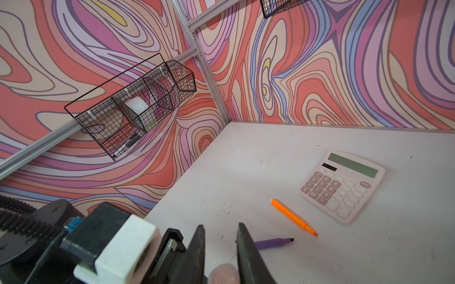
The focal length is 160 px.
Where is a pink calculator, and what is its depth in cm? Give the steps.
Position in the image: (340, 185)
Endpoints: (323, 210), (359, 157)
Size in pixels = √((359 − 323)² + (210 − 157)²) = 64 px
Actual size ≈ 15.0 cm
Distance = focal length × actual size ÷ size in pixels = 160 × 15.0 ÷ 64 = 37.5 cm
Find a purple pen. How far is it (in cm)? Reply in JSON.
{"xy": [274, 243], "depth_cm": 35.4}
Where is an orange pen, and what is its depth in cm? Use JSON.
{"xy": [301, 223], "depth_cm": 35.8}
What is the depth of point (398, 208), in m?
0.315
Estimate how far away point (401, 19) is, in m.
0.353
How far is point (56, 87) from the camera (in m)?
0.456
